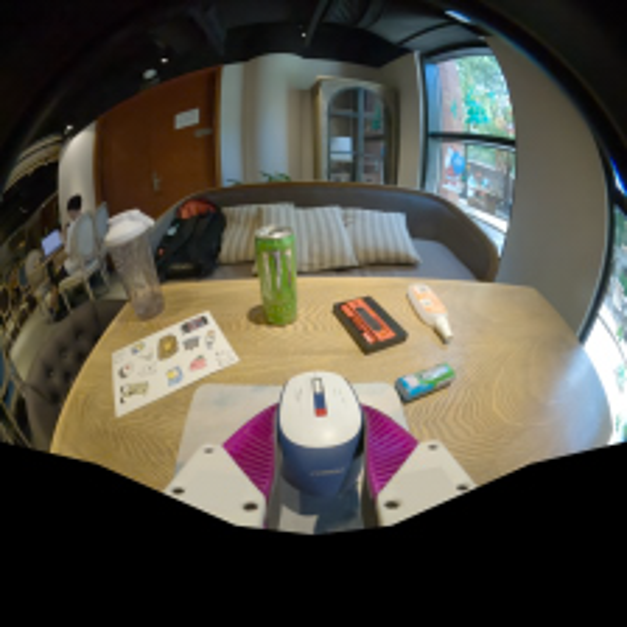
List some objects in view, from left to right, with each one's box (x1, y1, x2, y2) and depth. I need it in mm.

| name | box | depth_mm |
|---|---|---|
| clear plastic cup | [106, 210, 165, 319] | 317 |
| white sticker sheet | [112, 311, 238, 417] | 349 |
| gray sofa | [151, 182, 498, 283] | 1206 |
| black backpack | [154, 199, 227, 283] | 1068 |
| striped pillow | [218, 204, 294, 263] | 1257 |
| green beverage can | [255, 224, 297, 325] | 326 |
| striped pillow | [260, 204, 358, 272] | 1111 |
| glass door cabinet | [314, 78, 397, 185] | 1823 |
| black and red cassette | [333, 297, 406, 353] | 392 |
| striped pillow | [341, 207, 420, 266] | 1114 |
| white glue bottle | [409, 283, 453, 344] | 424 |

